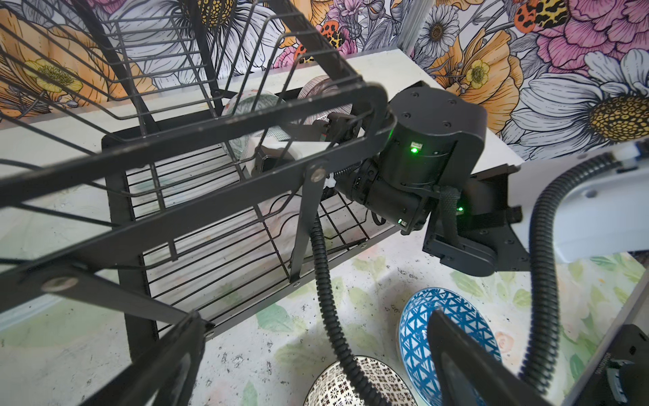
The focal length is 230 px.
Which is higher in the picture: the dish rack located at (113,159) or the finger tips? The dish rack located at (113,159).
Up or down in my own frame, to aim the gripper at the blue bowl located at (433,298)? Down.
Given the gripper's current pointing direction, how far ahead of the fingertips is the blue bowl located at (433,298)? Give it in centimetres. Around 13.8 centimetres.
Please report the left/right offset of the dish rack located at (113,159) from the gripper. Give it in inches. Left by 2.0 inches.
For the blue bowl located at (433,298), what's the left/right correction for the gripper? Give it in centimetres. Right by 15.0 centimetres.
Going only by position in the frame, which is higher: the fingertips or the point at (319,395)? The fingertips.
